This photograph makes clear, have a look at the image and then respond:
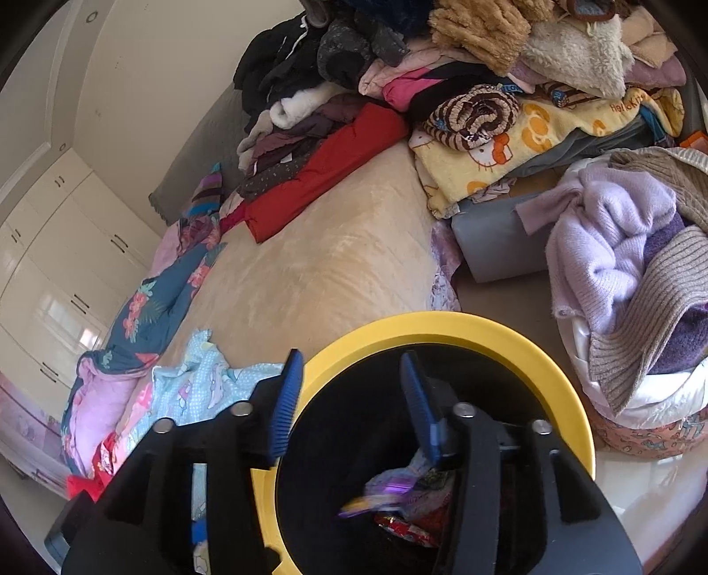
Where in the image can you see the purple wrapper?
(394, 487)

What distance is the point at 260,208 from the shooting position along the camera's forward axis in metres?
0.67

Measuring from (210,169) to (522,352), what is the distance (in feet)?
5.82

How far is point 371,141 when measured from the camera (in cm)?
56.3

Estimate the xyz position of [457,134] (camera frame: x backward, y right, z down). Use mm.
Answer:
(-444, 208, -308)

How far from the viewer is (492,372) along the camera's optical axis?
0.17 m

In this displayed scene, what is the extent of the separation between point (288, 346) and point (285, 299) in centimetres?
9.8

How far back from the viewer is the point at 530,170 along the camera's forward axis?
45.0cm

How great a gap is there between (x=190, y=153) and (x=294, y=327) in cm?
168.4

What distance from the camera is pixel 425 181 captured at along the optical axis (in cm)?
58.7

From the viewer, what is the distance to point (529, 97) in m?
0.37

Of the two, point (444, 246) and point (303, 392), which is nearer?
point (303, 392)

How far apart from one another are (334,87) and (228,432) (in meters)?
0.79

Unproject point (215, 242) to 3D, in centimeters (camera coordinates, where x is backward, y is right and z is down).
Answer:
(-116.0, -64.9, -23.0)

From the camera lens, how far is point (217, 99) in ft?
3.75

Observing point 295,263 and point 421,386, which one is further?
point 295,263

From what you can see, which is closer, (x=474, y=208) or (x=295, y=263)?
(x=295, y=263)

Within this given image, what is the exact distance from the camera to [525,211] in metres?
0.46
